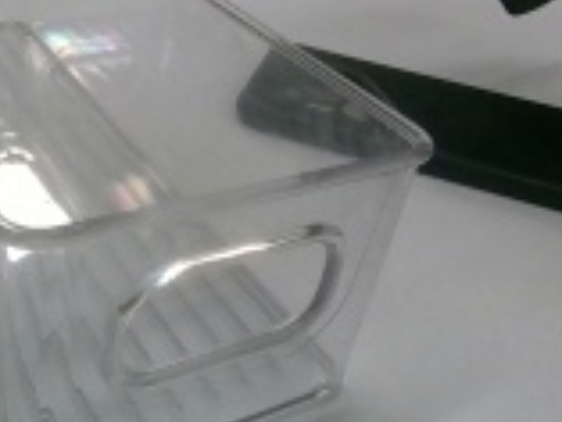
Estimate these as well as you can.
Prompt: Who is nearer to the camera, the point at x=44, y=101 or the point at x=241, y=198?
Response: point at x=241, y=198

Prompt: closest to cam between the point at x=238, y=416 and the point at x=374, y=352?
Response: point at x=238, y=416

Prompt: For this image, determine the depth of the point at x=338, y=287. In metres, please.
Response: 0.184

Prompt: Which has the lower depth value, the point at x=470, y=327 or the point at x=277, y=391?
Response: point at x=277, y=391

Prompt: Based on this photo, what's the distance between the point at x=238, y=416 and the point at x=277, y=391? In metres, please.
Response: 0.011

